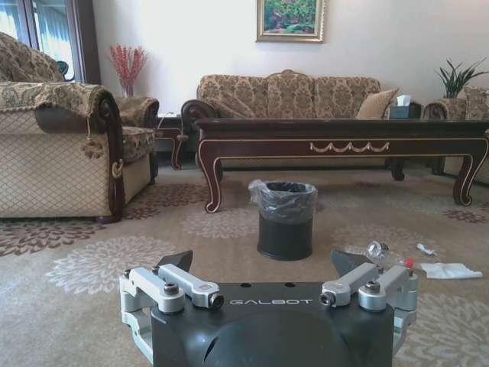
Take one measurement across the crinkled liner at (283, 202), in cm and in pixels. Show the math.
True size ≈ 24.8 cm
Edge pixels: (251, 200), (314, 204)
Size in the image = √((314 - 251)² + (204 - 200)²) = 63 px
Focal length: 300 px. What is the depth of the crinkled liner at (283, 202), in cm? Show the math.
Depth = focal length × true size / size in the image = 300 × 24.8 / 63 = 118.1 cm
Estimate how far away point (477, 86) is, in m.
3.63
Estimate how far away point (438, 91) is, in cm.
368.5
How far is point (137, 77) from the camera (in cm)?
344.8
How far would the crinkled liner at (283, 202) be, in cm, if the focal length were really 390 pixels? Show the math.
Depth = focal length × true size / size in the image = 390 × 24.8 / 63 = 153.5 cm
